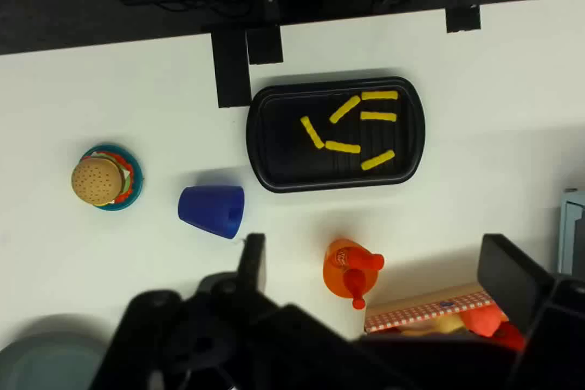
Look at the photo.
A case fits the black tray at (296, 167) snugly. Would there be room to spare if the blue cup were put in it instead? yes
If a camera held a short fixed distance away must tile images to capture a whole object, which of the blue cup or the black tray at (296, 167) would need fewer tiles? the blue cup
